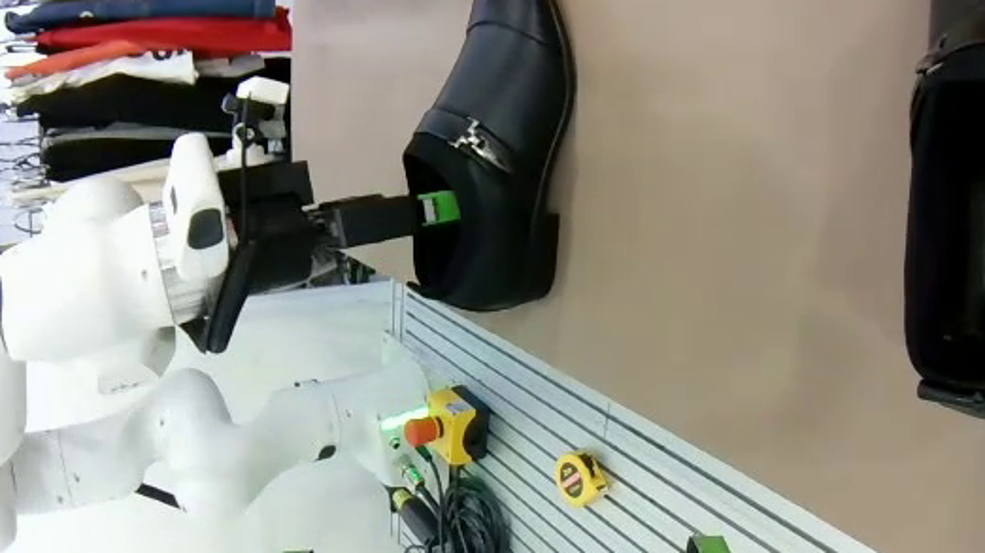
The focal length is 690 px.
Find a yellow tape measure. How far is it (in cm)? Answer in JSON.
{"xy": [580, 480], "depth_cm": 73.5}
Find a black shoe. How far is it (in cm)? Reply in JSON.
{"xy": [484, 146], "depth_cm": 45.1}
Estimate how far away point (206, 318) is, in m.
0.447
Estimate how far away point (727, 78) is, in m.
0.351
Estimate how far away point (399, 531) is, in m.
1.227
